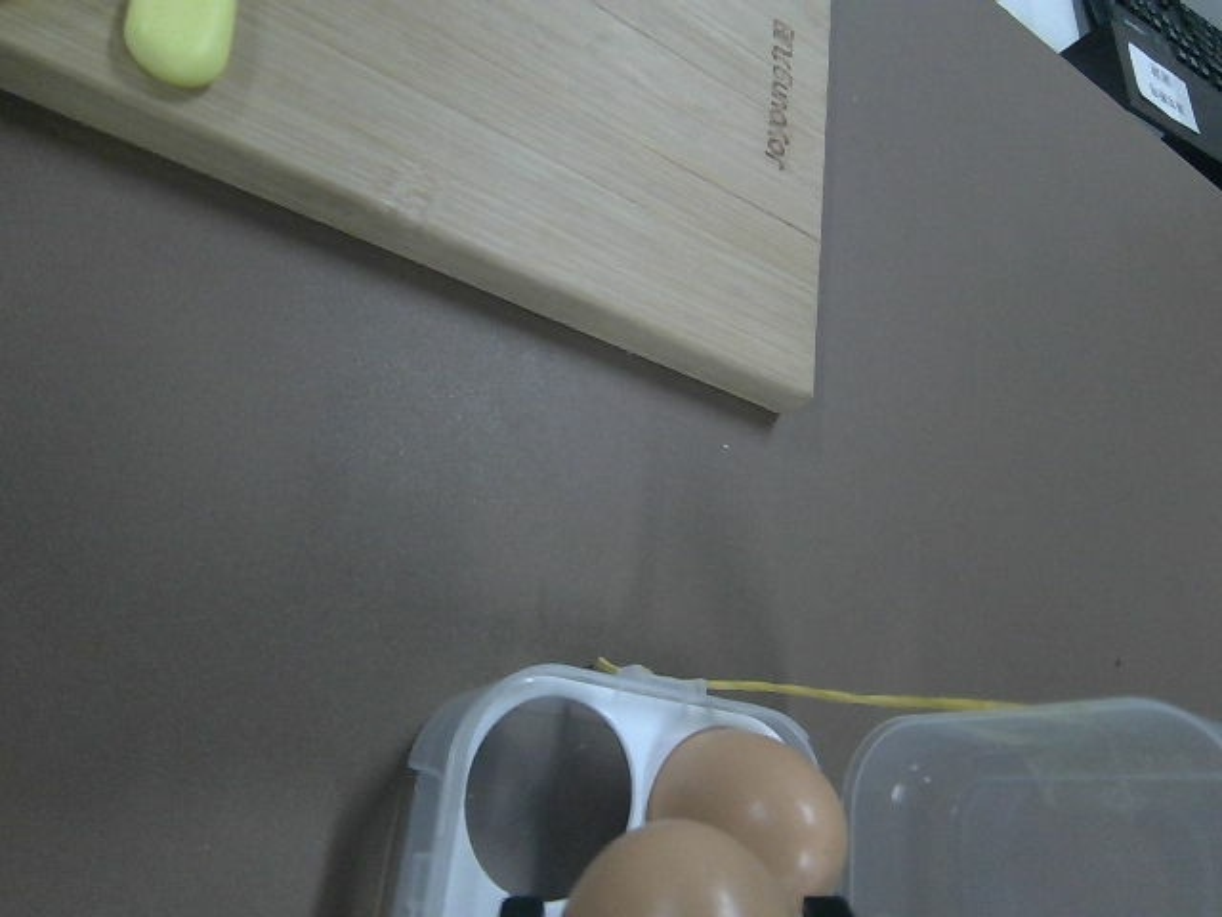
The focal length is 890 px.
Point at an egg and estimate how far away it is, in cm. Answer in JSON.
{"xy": [736, 782], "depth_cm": 20.0}
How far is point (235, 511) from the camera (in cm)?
20.8
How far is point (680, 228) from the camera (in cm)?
28.6
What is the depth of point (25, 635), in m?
0.180
